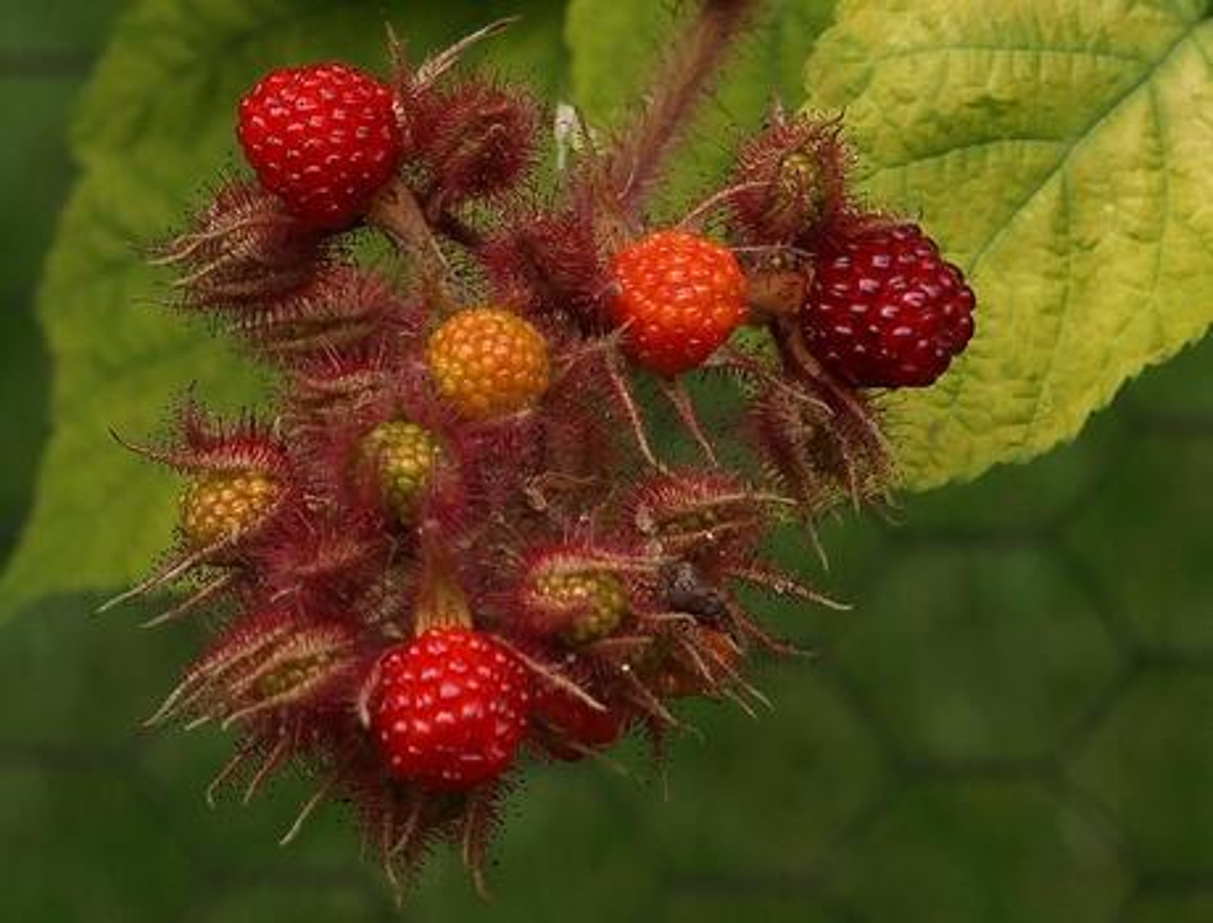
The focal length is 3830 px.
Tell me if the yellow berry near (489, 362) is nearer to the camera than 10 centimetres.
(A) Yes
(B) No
B
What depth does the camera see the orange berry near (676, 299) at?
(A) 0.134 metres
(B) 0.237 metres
B
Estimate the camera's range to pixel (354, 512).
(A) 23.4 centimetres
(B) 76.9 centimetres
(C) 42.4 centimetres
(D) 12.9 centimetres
A
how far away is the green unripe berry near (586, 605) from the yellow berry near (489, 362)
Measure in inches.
0.6 inches
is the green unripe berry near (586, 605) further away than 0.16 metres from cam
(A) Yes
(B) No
A
